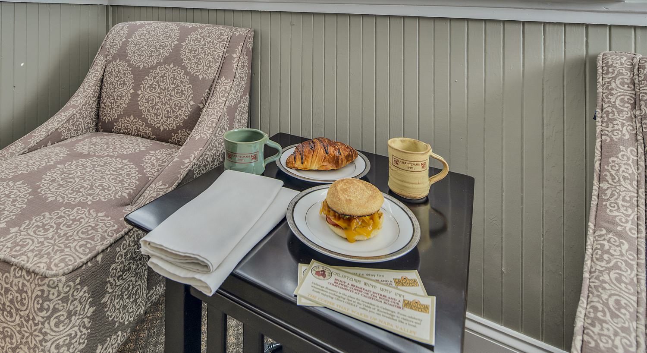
Q1. How much length does the chocolate drizzled croissant at (321, 155) have?
A1. 0.132 m

Q2. The english muffin sandwich at (353, 209) less wide than 0.2 m?
A2. Yep

Q3. What is the true length of the printed brochure card at (371, 301), not its size in pixels?
A3. 0.152 m

Q4. What's the biggest dimension of the white plate with sandwich at (353, 222)?
A4. 0.178 m

